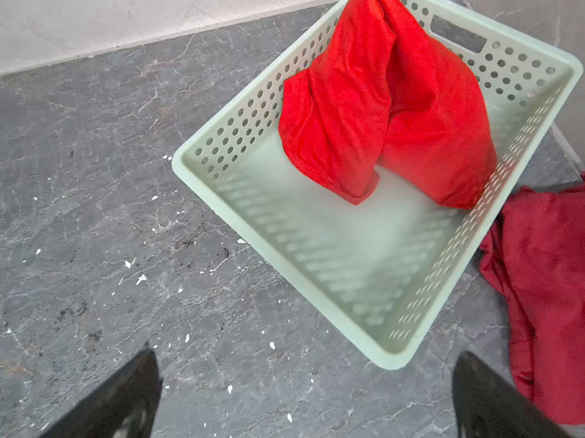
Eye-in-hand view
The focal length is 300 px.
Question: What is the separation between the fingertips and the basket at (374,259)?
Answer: The separation between the fingertips and the basket at (374,259) measures 23.2 centimeters.

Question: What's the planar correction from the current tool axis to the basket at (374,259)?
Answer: The alignment correction needed for the basket at (374,259) in the gripper's own frame is 7.3 centimeters right and 11.3 centimeters down.

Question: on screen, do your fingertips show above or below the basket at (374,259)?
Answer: In the picture, the fingertips are below the basket at (374,259).

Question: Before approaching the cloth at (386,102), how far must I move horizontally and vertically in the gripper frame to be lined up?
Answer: In gripper coordinates, pointing the fingers straight at the cloth at (386,102) calls for a shift of 7.9 centimeters right and 3.1 centimeters up.

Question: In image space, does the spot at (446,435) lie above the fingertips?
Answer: No.

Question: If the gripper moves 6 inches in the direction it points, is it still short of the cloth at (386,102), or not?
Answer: Yes.

